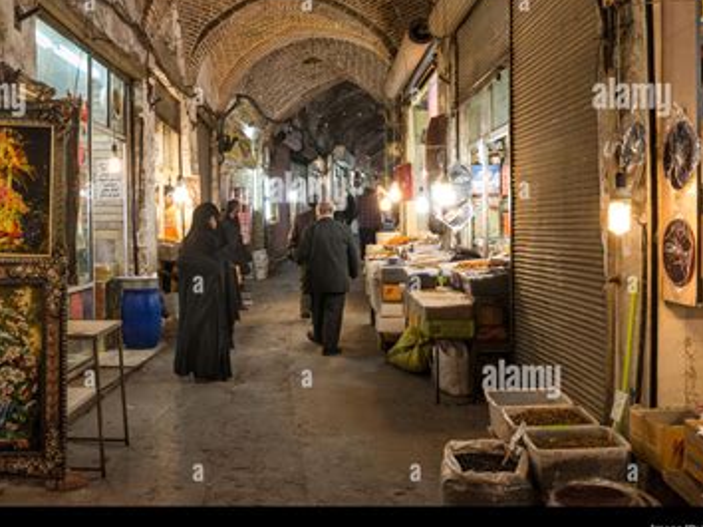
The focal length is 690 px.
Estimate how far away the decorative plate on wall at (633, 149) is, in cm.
435.9
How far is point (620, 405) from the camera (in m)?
4.504
